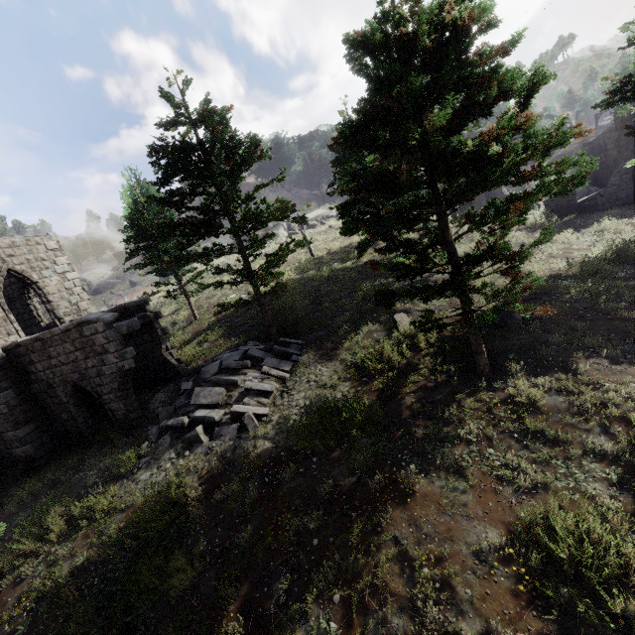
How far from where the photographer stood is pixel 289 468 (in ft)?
27.5

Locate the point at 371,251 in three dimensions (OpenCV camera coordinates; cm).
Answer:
(457, -557, 2681)

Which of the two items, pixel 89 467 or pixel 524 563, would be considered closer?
pixel 524 563

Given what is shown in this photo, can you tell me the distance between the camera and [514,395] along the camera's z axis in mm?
7961

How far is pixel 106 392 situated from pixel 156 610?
8920mm

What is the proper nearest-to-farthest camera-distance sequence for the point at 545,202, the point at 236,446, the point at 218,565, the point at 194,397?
the point at 218,565 → the point at 236,446 → the point at 194,397 → the point at 545,202

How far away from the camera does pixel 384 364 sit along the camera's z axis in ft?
35.2

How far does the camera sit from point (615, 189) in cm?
2048

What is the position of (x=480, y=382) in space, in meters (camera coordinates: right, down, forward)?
(4.55, 1.81, 8.85)

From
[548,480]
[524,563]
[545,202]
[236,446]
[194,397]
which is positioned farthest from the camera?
[545,202]

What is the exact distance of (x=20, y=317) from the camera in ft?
61.7

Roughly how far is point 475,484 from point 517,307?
3.95 m

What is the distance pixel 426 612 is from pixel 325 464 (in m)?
3.63

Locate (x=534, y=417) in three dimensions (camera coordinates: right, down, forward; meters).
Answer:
(5.03, 2.31, 7.37)

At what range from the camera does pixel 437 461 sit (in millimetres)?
7012

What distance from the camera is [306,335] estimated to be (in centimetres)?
1501

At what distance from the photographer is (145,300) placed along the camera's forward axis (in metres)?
15.1

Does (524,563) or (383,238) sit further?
(383,238)

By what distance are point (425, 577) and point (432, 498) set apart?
4.48 ft

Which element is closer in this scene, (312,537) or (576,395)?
(312,537)

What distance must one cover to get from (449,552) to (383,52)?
9769 mm

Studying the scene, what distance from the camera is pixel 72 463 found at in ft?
42.4

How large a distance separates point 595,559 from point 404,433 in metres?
3.86
